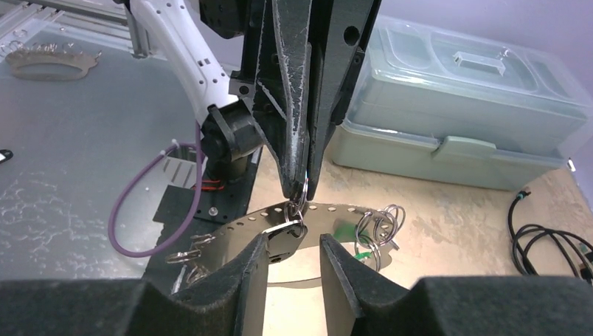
dist point (x=148, y=322) to point (x=308, y=125) (m) = 0.128
closer to camera (point (x=308, y=125) vs point (x=148, y=322)) = point (x=148, y=322)
nearer of point (x=37, y=200) and point (x=512, y=164) = point (x=37, y=200)
point (x=101, y=29) depth (from camera) (m) = 0.710
